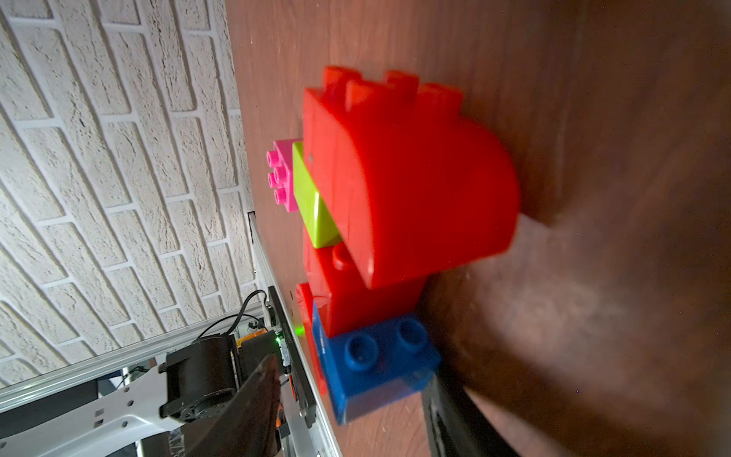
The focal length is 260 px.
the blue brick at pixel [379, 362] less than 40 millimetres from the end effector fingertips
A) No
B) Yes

B) Yes

